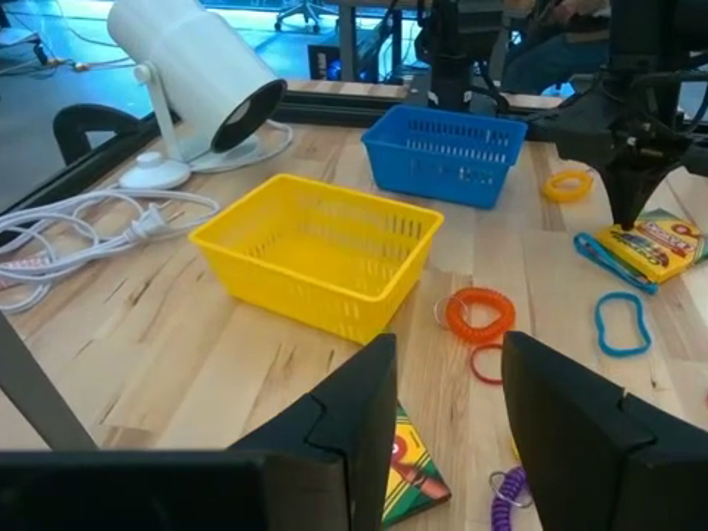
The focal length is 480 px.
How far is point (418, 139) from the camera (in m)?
0.563
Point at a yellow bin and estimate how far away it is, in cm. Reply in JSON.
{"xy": [314, 248], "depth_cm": 41.5}
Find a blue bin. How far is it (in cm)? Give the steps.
Position in the image: (416, 160)
Edge pixels: (364, 142), (509, 166)
Apparent size = sqrt((509 - 364)^2 + (166 - 142)^2) = 147 px
Physical size ≈ 14.3 cm
Distance = focal length * physical size / apparent size = 480 * 14.3 / 147 = 46.7 cm
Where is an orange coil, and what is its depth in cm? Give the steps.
Position in the image: (472, 295)
Edge pixels: (446, 316), (514, 316)
Apparent size = 514 - 446 = 68 px
Physical size ≈ 5.0 cm
Distance = focal length * physical size / apparent size = 480 * 5.0 / 68 = 35.3 cm
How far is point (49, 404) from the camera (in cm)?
18.9
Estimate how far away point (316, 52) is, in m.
2.396
